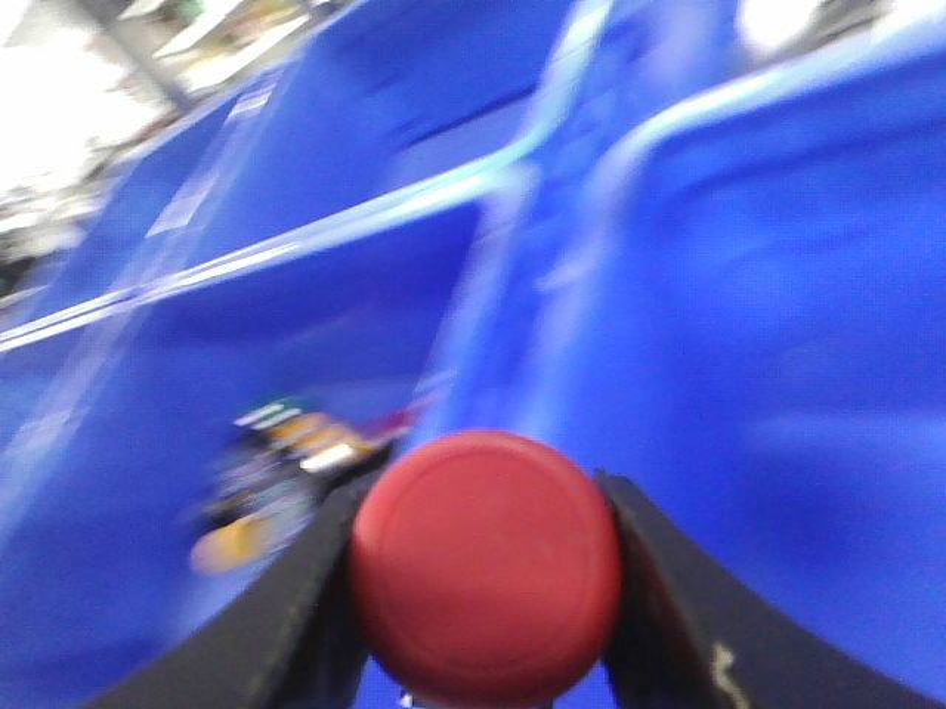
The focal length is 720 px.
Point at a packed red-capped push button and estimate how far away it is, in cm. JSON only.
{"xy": [488, 557], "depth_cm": 9.1}
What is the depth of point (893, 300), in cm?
31.9
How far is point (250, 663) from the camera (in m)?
0.069
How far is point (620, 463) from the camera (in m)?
0.262
